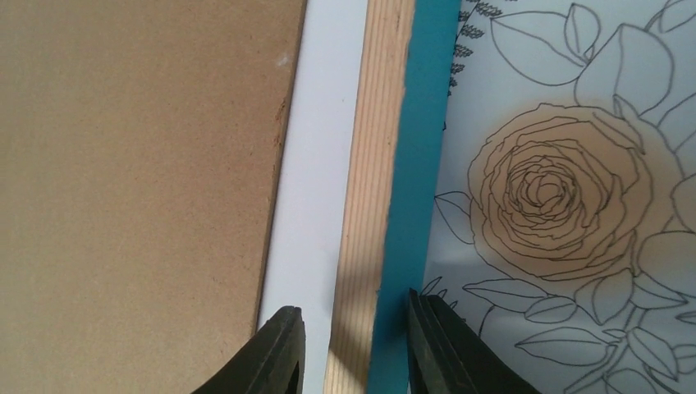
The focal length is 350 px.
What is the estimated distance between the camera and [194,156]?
160mm

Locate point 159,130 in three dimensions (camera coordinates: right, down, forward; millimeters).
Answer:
(-95, -35, 176)

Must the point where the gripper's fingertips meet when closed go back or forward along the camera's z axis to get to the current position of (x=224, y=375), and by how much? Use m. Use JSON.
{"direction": "back", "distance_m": 0.039}

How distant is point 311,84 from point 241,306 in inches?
3.52

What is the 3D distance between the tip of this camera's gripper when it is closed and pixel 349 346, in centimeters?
0.8

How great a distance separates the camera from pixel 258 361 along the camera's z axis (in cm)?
6.1

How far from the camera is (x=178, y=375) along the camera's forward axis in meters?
0.16

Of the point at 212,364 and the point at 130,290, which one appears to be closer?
the point at 212,364

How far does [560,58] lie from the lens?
2.98 inches

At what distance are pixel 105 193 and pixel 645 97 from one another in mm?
240

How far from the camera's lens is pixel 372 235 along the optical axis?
8.4 cm

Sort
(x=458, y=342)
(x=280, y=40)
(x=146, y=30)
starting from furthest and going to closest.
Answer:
(x=146, y=30)
(x=280, y=40)
(x=458, y=342)

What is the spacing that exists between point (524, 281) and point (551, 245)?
0.01 metres

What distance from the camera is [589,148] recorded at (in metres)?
0.07

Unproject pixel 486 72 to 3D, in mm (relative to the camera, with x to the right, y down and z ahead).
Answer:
(34, -31, 87)

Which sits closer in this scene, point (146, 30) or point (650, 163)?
point (650, 163)

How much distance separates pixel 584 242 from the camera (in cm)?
7.3

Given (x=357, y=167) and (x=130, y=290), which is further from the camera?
(x=130, y=290)

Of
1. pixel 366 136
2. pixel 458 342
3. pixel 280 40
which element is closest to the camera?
pixel 458 342

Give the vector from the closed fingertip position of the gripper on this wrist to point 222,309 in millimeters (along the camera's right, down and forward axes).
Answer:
(-55, 12, 52)

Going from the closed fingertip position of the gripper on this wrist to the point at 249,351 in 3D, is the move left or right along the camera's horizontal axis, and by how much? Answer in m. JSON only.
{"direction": "left", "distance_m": 0.020}

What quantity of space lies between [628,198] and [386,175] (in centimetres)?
4.8

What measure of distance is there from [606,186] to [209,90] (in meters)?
0.15

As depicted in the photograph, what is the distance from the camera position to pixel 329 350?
93 millimetres

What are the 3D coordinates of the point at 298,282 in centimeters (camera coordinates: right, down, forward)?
(-1.8, 2.9, 12.6)

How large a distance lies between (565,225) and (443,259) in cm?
3.0

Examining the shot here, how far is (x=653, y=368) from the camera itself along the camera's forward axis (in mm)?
66
